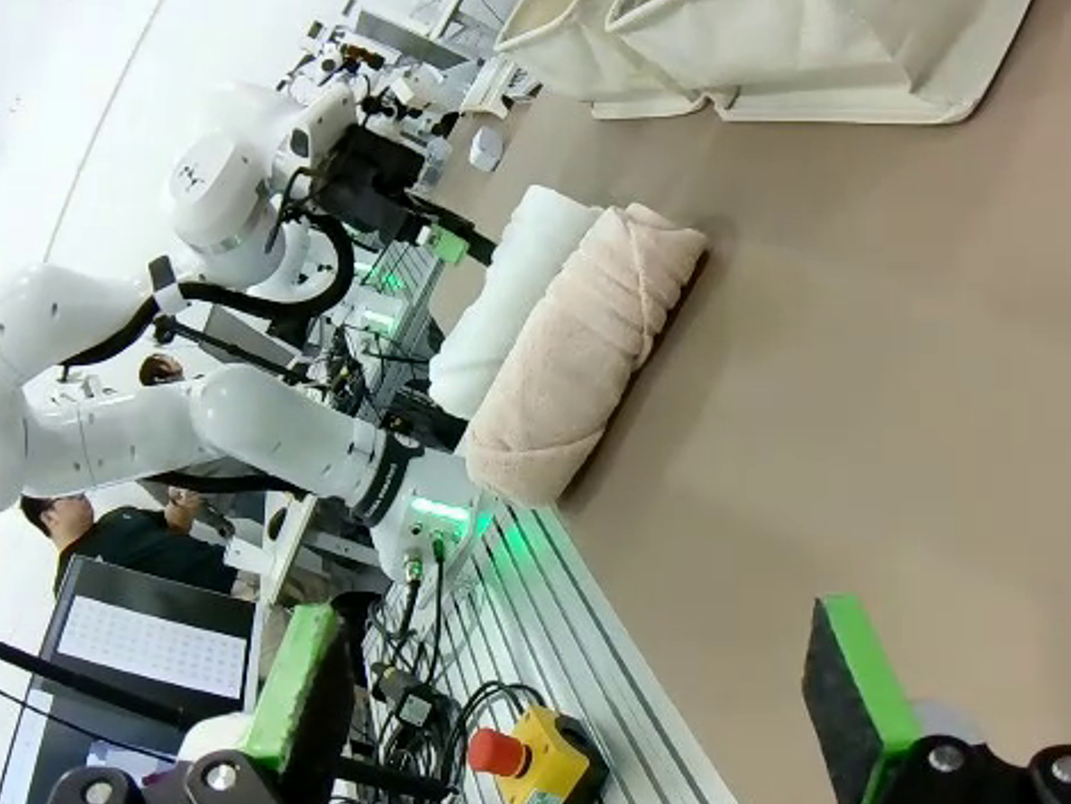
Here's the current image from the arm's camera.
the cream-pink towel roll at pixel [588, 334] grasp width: 7.8 cm
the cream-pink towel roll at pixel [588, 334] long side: 21.7 cm
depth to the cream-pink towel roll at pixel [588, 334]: 53.5 cm
